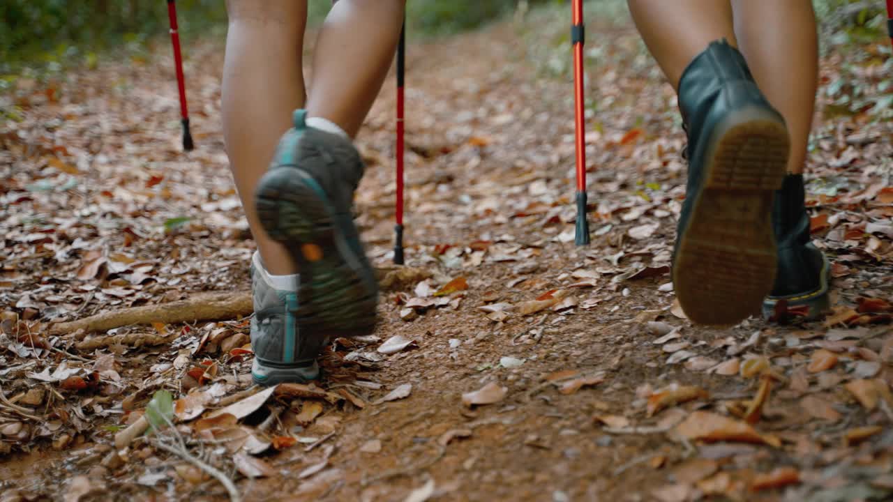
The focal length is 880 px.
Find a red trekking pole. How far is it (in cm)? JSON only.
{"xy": [399, 146], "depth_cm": 134.8}
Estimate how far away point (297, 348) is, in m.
0.93
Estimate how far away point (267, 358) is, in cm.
94.0
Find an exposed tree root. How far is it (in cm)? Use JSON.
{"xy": [199, 310], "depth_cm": 120.9}
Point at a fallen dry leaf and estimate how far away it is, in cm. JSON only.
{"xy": [721, 429], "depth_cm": 75.0}
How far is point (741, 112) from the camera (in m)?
0.74
